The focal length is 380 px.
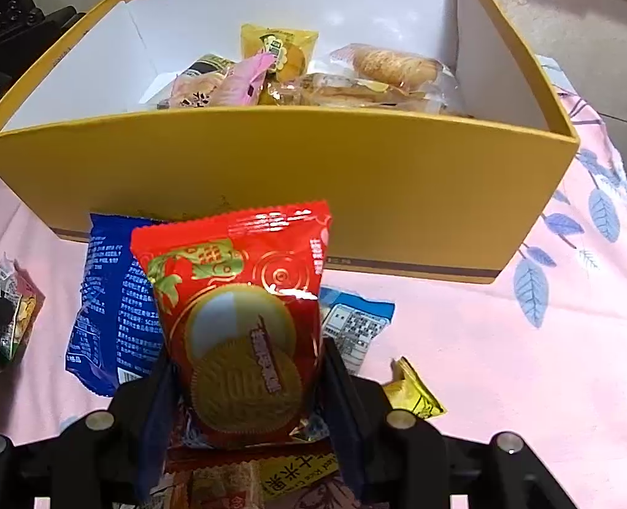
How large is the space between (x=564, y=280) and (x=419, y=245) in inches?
4.60

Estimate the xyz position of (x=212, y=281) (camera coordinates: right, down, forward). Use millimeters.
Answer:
(-27, 7, 100)

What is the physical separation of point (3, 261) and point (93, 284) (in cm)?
12.5

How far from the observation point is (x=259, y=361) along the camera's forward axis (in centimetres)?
9.9

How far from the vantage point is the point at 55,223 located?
234mm

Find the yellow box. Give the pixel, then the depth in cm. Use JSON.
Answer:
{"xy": [275, 147], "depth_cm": 14.1}

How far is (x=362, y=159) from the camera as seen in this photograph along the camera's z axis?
140 millimetres

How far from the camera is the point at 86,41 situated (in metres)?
0.247

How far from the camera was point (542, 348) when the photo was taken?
0.190m

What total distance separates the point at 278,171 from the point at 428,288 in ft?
0.383

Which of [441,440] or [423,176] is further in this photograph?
[423,176]

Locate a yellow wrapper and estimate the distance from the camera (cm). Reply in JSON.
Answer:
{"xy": [416, 395], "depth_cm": 16.7}

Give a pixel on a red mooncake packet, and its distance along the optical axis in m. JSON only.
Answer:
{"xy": [250, 307], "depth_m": 0.099}

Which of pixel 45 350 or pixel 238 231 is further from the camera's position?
pixel 45 350

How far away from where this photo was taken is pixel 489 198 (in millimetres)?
147

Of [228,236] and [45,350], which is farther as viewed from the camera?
[45,350]

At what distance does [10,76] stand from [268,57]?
1.261 ft

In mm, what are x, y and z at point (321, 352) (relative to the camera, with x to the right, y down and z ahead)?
(3, 28, 106)

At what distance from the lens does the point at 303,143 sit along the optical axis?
0.449ft

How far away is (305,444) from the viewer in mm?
105

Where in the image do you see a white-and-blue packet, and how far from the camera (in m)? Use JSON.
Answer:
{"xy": [357, 322], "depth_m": 0.185}
